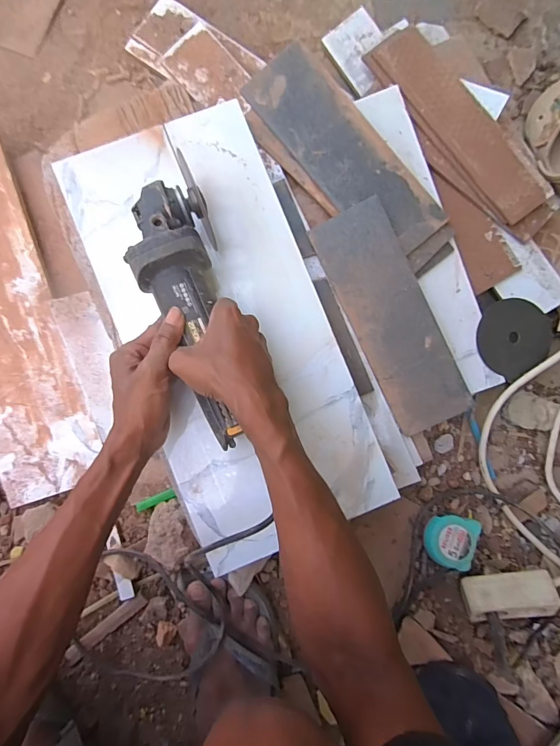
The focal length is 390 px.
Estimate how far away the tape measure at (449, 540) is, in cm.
52.2
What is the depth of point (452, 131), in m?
0.51
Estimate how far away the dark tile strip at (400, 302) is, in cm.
49.6
